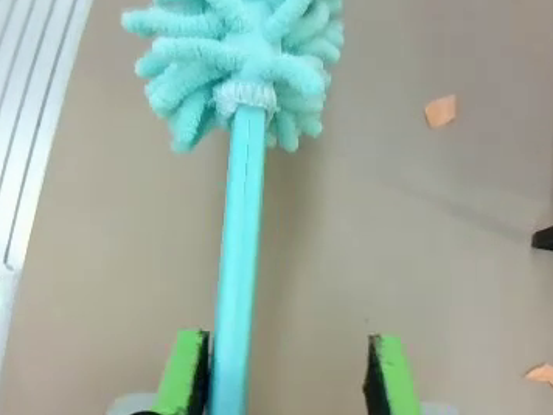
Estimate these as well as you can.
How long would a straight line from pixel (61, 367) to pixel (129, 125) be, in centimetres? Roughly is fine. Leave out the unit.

20

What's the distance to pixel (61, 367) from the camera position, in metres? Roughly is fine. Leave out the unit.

0.41

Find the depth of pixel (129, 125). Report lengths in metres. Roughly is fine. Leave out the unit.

0.44

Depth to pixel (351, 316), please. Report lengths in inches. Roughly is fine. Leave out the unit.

16

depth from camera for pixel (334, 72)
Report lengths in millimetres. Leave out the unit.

434

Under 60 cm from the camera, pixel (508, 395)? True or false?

True

